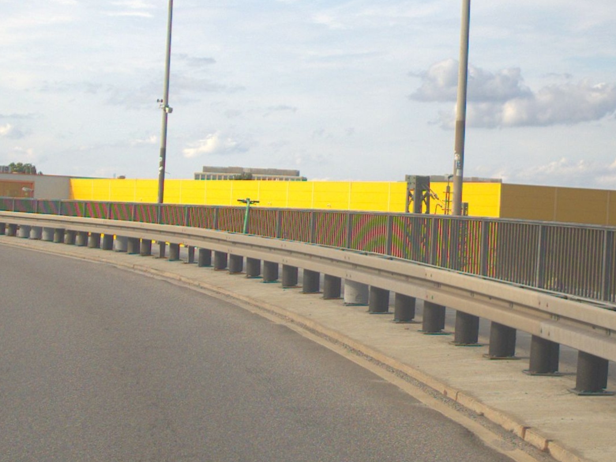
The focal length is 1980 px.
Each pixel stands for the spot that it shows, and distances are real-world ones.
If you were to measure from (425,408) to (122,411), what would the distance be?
203 cm

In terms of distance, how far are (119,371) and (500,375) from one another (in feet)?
10.2

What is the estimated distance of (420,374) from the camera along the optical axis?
15.8 metres

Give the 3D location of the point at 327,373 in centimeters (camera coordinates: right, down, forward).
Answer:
(16, 114, 1593)

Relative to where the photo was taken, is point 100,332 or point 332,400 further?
point 100,332

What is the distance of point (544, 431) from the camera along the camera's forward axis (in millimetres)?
11703

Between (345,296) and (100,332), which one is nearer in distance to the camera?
(100,332)

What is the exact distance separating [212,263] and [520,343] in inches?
713

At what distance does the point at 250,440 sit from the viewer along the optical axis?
38.5ft

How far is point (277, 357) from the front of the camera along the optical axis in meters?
17.4

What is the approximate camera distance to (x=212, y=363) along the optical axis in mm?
16712

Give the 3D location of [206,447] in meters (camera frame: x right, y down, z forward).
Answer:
(-0.58, 1.23, 11.35)

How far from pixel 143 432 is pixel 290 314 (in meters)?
10.7

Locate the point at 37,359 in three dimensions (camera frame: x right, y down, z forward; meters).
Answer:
(-2.31, 1.09, 16.87)

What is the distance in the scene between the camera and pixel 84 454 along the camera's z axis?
36.1ft

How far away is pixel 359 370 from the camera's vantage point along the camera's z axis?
1625 cm

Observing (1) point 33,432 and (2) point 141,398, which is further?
(2) point 141,398

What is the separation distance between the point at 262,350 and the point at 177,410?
502 cm

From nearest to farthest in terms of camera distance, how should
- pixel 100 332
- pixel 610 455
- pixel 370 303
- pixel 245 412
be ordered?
pixel 610 455 → pixel 245 412 → pixel 100 332 → pixel 370 303

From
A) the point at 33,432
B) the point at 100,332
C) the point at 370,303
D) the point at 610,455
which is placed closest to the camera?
the point at 610,455

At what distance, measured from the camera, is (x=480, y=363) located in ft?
52.5

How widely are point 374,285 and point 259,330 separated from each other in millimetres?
2604

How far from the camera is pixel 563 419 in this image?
1242 centimetres
